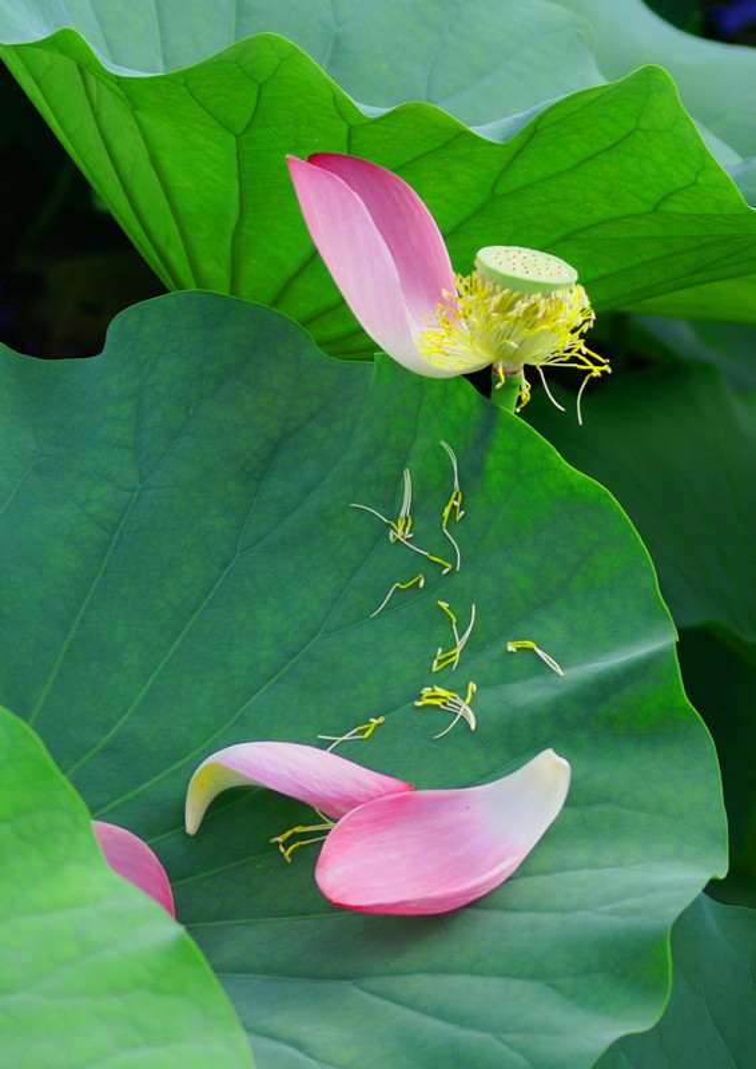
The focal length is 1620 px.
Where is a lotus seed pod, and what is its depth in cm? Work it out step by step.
Position in the image: (524, 269)
Edge pixels: (476, 259), (576, 279)
Apparent span = √((576 − 476)² + (279 − 259)²) = 102 px
True span ≈ 3.2 cm
Distance = focal length × true span / apparent span = 1620 × 3.2 / 102 = 50.8 cm
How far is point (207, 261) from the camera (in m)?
0.628
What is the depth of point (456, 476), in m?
0.522
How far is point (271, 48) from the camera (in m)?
0.522
